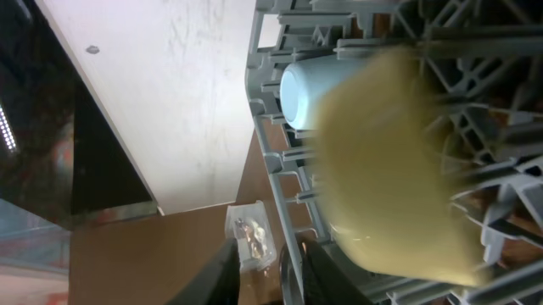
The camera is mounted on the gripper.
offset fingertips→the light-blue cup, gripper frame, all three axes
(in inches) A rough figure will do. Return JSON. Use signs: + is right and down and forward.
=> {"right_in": 1, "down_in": -1, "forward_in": 6}
